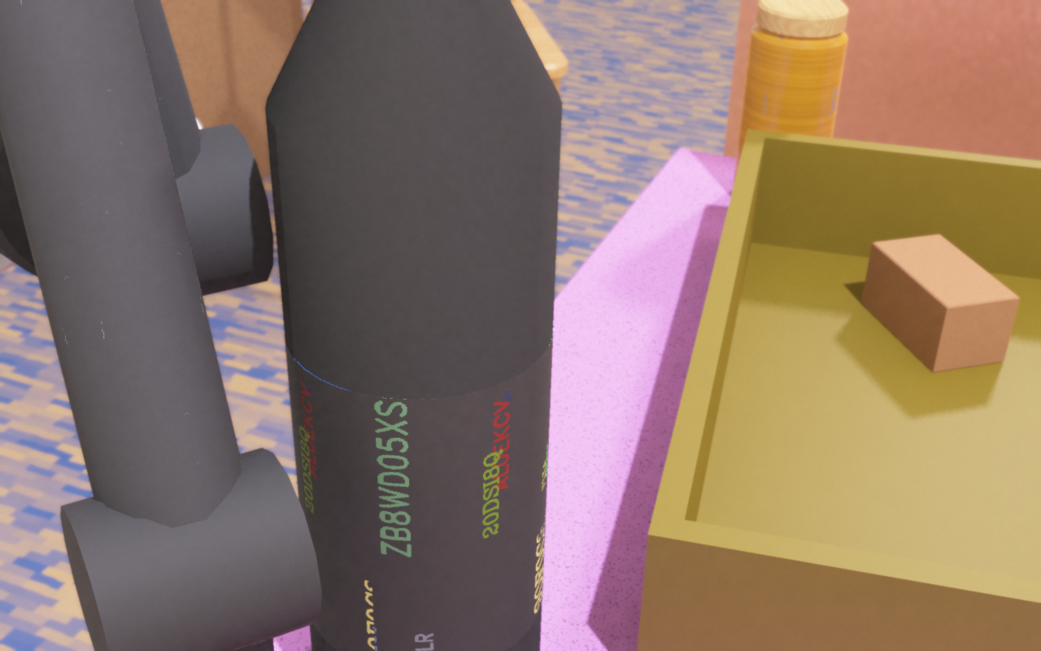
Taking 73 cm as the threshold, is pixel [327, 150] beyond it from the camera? No.
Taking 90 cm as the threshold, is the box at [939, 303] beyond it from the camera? No.
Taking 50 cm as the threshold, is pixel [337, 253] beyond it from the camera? No.
